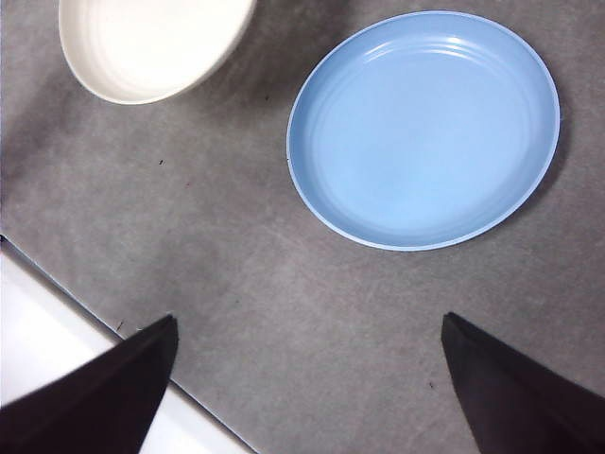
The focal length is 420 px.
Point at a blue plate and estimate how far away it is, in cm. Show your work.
Position in the image: (423, 128)
Opposite edges: (287, 131), (560, 131)
Apparent size = 560 - 287 = 273 px
Physical size ~ 19.9 cm
Depth = focal length * physical size / apparent size = 420 * 19.9 / 273 = 30.6 cm
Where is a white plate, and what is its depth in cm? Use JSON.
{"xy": [146, 43], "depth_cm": 38.4}
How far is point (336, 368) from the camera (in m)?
0.31
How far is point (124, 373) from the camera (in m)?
0.09
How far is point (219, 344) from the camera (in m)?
0.34
